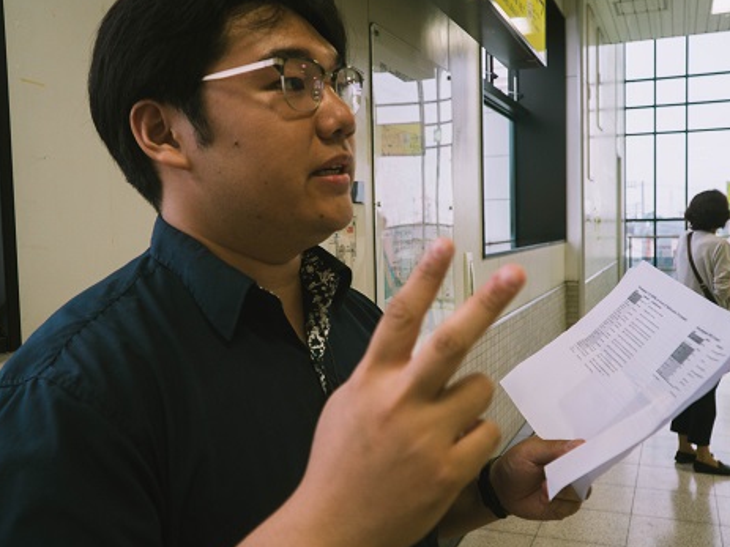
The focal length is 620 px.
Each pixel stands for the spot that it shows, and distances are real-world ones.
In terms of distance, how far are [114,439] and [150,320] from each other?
181 millimetres

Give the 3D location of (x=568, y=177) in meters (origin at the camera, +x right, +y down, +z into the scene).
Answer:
(1.93, -0.91, 5.90)

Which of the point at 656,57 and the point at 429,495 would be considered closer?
the point at 429,495

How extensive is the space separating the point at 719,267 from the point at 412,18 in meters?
2.41

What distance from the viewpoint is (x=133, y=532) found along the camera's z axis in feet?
2.01

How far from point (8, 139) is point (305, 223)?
24.2 inches

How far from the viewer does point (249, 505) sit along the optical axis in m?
0.74

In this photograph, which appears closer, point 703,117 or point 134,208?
point 134,208

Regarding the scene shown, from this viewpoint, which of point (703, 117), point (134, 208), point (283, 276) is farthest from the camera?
point (703, 117)

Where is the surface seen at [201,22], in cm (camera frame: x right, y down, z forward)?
(-23, -35, 88)

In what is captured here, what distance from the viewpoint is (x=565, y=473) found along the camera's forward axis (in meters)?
0.70

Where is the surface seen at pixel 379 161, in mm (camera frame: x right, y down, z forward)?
(54, -423, 2356)

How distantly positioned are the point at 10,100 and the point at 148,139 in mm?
409

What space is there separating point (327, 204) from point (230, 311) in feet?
0.71

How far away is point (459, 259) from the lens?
3215 mm

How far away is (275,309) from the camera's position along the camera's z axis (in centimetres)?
89

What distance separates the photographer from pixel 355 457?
0.53 meters

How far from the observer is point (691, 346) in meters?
0.81

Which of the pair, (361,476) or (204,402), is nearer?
(361,476)

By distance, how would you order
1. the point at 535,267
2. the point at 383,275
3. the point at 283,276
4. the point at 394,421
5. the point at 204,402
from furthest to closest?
the point at 535,267 > the point at 383,275 > the point at 283,276 > the point at 204,402 > the point at 394,421

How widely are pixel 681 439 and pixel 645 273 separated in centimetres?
337

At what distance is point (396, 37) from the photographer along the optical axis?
2.53m

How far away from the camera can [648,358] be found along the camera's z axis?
0.87 meters
